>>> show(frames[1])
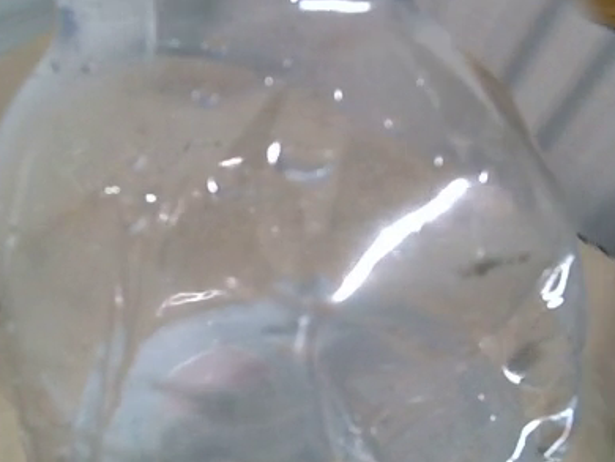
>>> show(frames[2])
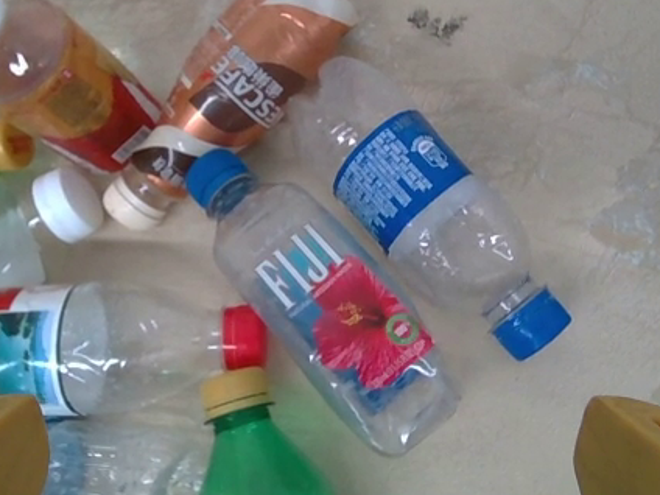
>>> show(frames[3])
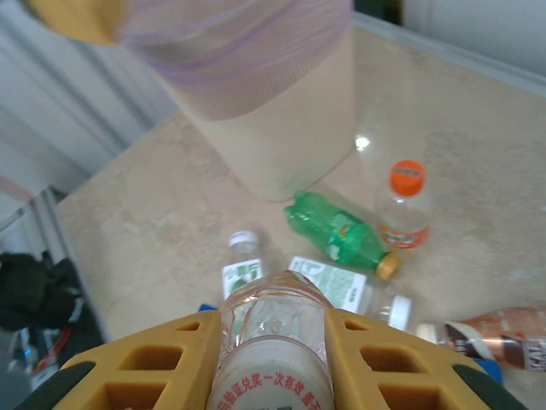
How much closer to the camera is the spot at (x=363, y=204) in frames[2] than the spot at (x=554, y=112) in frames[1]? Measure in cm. 42.5cm
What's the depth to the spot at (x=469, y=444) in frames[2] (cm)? 28.6cm
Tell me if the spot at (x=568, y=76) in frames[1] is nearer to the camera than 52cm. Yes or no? no
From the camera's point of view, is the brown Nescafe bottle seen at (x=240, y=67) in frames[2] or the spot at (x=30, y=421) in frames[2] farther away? the brown Nescafe bottle seen at (x=240, y=67) in frames[2]
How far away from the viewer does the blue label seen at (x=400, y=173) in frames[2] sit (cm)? 26.1cm
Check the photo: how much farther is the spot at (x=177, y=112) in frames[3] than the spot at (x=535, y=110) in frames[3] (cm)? 24.7cm
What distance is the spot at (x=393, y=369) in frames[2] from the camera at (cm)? 24.4cm
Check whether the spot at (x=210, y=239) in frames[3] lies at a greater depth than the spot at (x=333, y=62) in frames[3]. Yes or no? yes
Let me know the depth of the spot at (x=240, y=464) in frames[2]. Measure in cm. 26.0cm
